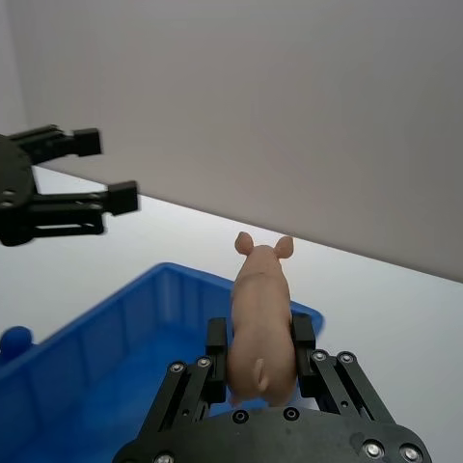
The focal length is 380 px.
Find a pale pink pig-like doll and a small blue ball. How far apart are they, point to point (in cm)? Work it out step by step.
Pale pink pig-like doll: pixel (259, 313), depth: about 15.7 cm
Small blue ball: pixel (13, 339), depth: about 32.7 cm
Offset in the image plane: about 21.7 cm
Depth offset = 32.7 - 15.7 = 17.0 cm
Distance = sqrt(offset in the image plane^2 + depth offset^2) = sqrt(21.7^2 + 17.0^2) = 27.6 cm
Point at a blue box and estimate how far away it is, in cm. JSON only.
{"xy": [134, 324], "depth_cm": 36.5}
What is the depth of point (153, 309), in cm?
39.0
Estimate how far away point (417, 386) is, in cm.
35.8
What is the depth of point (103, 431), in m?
0.293
